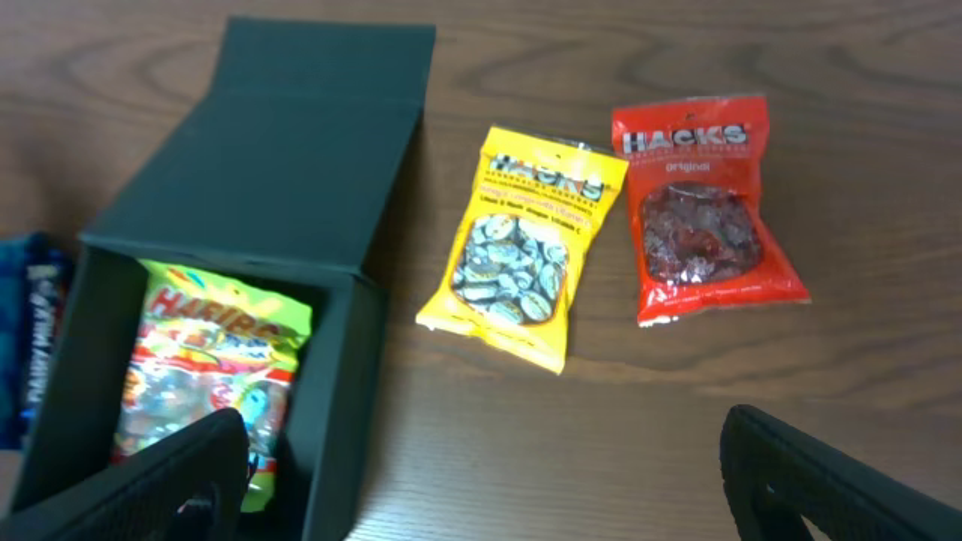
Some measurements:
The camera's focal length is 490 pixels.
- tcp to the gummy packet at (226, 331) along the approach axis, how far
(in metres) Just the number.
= 0.233
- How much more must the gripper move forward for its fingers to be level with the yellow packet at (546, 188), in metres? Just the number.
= 0.290
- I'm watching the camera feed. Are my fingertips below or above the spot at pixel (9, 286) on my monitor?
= below
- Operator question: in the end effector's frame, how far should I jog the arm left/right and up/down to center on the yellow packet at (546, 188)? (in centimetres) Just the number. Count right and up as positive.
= (5.1, -2.8)
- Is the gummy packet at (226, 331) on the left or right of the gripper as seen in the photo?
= left
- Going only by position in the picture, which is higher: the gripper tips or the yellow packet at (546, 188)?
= the yellow packet at (546, 188)
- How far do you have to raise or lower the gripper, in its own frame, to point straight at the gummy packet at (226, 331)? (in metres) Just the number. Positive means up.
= -0.120
